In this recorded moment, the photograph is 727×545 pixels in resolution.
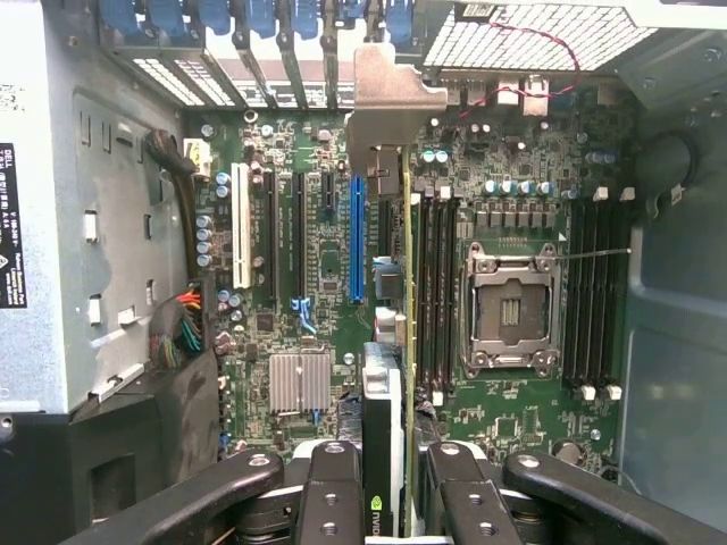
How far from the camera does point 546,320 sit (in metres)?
0.336

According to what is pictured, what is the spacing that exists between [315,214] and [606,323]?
0.234 metres

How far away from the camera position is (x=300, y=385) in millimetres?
329

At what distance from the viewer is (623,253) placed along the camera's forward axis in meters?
0.335

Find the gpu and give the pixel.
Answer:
(384, 393)

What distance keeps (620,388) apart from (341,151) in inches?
10.97

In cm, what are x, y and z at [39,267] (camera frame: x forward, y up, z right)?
(17.6, 0.4, -12.8)

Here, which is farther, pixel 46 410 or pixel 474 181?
pixel 474 181

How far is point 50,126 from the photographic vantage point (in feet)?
0.566

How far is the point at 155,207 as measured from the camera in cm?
27.0

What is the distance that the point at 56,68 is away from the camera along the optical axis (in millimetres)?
176

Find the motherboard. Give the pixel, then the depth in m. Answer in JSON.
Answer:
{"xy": [516, 432], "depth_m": 0.346}

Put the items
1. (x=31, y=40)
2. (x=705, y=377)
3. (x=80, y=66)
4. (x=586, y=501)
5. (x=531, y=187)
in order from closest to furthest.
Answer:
(x=586, y=501), (x=31, y=40), (x=80, y=66), (x=705, y=377), (x=531, y=187)

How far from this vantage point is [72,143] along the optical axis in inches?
7.32

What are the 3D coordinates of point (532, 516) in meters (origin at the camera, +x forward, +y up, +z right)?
(0.092, -0.049, 0.035)

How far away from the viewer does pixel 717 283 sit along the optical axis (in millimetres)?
260

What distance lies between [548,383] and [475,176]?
167 millimetres

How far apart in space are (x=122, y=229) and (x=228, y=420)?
0.170m

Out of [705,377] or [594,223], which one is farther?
[594,223]
